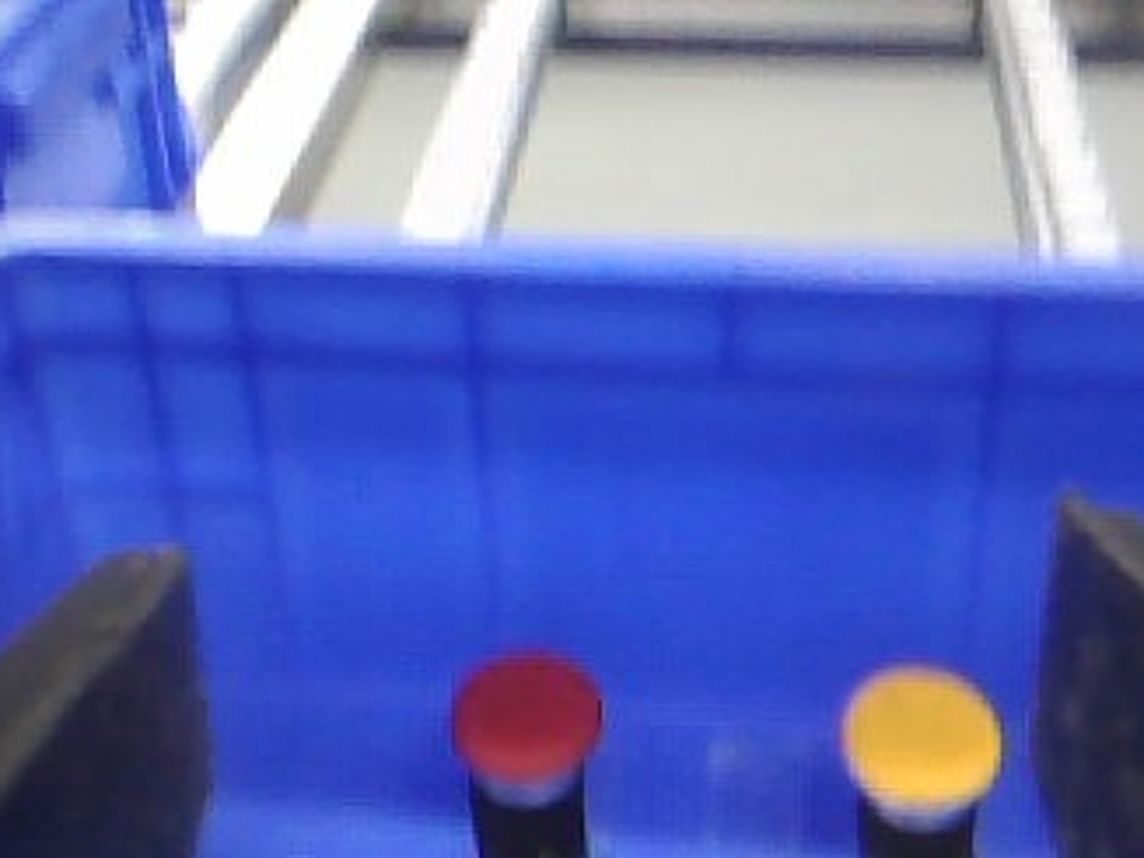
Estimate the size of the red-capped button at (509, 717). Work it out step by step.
Real span ~ 3.7 cm
Opposite edges: (453, 717), (599, 717)
Span in pixels = 599 - 453 = 146 px
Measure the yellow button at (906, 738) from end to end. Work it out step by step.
Real span ~ 3.7 cm
Opposite edges: (844, 738), (998, 738)
Span in pixels = 998 - 844 = 154 px
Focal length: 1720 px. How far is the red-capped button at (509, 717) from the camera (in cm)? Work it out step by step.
Depth = focal length * real span / span in pixels = 1720 * 3.7 / 146 = 43.6 cm
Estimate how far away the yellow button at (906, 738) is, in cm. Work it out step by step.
Depth = focal length * real span / span in pixels = 1720 * 3.7 / 154 = 41.3 cm
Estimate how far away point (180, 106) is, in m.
0.78
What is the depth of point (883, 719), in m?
0.42
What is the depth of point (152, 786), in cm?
10.3
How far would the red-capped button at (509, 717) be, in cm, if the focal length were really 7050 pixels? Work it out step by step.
Depth = focal length * real span / span in pixels = 7050 * 3.7 / 146 = 178.7 cm
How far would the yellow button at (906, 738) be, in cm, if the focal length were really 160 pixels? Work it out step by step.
Depth = focal length * real span / span in pixels = 160 * 3.7 / 154 = 3.8 cm
